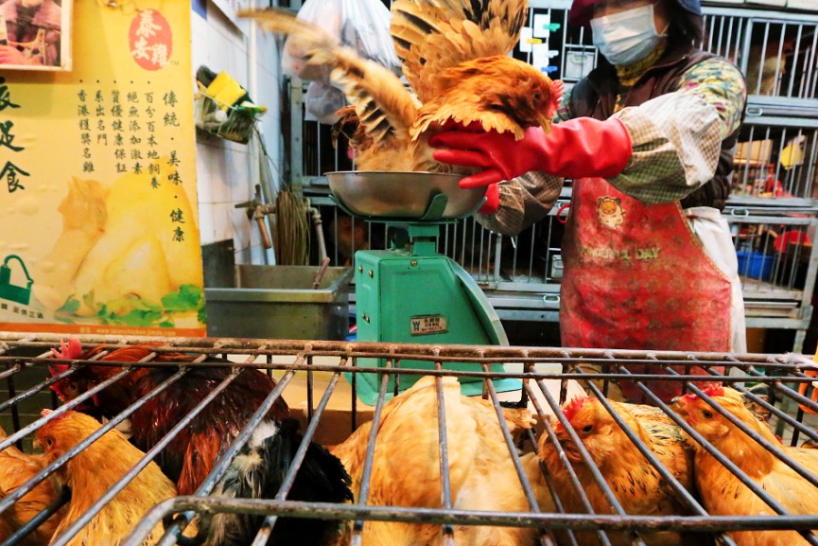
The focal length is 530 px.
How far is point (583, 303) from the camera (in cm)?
104.9
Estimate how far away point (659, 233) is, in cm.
97.5
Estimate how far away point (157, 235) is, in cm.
102.1
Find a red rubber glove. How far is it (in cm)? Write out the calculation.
Pixel: (538, 151)
Endpoints: (434, 157), (631, 146)
Apparent size = sqrt((631 - 434)^2 + (157 - 146)^2) = 197 px
Physical size: about 27.7 cm
Distance = focal length * physical size / apparent size = 530 * 27.7 / 197 = 74.5 cm
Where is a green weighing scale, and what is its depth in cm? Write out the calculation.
Pixel: (416, 274)
Endpoints: (388, 172), (462, 393)
Apparent size = sqrt((462 - 388)^2 + (393 - 172)^2) = 233 px
Physical size: about 36.3 cm
Distance = focal length * physical size / apparent size = 530 * 36.3 / 233 = 82.6 cm
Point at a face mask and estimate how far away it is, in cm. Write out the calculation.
Pixel: (626, 34)
Endpoints: (595, 44), (654, 26)
Apparent size = sqrt((654 - 595)^2 + (44 - 26)^2) = 62 px
Physical size: about 11.5 cm
Distance = focal length * physical size / apparent size = 530 * 11.5 / 62 = 98.3 cm
